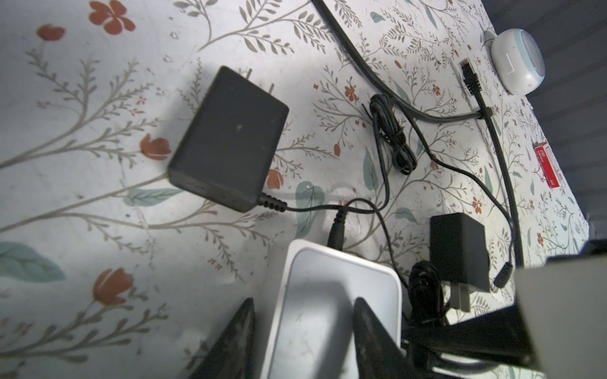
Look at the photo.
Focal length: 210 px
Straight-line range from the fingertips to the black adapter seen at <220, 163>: 69 mm.
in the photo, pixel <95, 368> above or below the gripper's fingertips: Below.
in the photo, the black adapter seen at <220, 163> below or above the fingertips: Above.
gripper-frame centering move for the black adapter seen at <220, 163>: 31 mm to the left / 60 mm up.
